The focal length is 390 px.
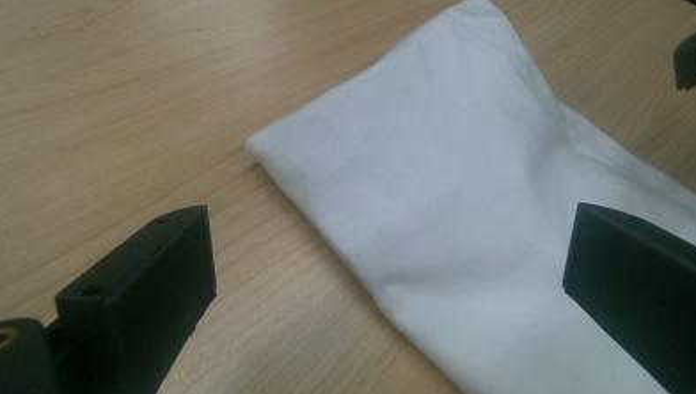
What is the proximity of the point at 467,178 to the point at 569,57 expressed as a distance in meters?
0.17

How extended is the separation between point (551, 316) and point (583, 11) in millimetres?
271

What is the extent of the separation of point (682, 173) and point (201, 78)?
11.07 inches

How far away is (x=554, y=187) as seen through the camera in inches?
7.17

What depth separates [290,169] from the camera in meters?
0.17

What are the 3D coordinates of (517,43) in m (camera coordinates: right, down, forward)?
(0.092, -0.084, 0.209)

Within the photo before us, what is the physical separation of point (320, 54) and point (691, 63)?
0.613 ft

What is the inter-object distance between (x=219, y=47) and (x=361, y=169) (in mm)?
131

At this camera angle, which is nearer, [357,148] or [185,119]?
[357,148]

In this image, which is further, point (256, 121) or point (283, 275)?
point (256, 121)

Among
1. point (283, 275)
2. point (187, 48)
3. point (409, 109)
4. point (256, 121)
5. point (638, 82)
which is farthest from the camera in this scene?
point (638, 82)

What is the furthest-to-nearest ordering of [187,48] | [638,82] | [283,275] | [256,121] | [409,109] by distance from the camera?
[638,82] > [187,48] > [256,121] > [409,109] > [283,275]

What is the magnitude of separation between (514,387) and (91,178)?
198 millimetres

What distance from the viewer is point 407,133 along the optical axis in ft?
0.58

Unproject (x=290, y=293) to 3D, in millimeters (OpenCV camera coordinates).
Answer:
(-24, 39, 157)

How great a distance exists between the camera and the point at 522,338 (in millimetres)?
150

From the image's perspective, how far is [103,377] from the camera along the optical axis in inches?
2.39

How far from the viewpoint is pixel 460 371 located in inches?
5.64

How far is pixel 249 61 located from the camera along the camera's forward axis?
22.8 cm

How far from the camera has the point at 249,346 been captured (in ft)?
0.47

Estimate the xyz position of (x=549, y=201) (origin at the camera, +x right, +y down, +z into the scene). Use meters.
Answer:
(0.093, 0.002, 0.178)

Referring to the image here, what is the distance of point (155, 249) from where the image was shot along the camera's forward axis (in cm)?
7.2

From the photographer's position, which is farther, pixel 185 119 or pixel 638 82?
pixel 638 82
